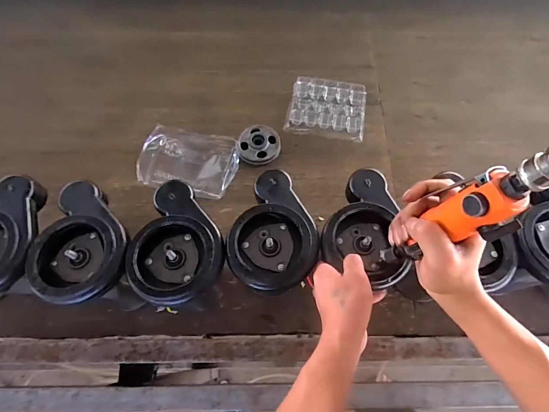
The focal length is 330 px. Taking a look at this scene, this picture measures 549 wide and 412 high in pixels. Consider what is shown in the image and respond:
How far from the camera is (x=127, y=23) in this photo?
120.8cm

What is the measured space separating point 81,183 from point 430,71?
79.6cm

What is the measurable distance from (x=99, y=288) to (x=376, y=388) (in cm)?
43.2

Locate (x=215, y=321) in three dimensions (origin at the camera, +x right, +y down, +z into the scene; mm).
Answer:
(-103, 203, 592)

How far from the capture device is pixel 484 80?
2.567 ft

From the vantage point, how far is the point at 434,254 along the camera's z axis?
0.938 feet

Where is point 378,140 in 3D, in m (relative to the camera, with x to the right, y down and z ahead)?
(0.233, -0.145, 0.729)

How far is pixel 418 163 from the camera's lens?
701mm

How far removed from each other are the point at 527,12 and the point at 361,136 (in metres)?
0.784

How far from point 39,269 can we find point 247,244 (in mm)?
265

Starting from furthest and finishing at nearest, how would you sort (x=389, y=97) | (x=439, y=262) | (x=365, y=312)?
(x=389, y=97) → (x=365, y=312) → (x=439, y=262)

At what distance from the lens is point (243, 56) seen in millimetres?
884

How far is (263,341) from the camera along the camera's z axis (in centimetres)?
56.2

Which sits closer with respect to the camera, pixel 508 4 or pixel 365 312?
pixel 365 312

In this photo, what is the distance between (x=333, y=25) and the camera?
0.887 m

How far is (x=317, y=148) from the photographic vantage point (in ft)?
2.362

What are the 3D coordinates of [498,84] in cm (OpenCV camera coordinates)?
(53.7, -29.1, 77.1)

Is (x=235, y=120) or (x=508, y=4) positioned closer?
(x=235, y=120)

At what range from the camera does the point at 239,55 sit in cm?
88.5

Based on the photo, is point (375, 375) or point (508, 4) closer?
point (375, 375)

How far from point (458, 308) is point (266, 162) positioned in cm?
46.3

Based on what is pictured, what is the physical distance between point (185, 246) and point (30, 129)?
653 mm

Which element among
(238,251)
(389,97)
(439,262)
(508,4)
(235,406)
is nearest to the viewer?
(439,262)
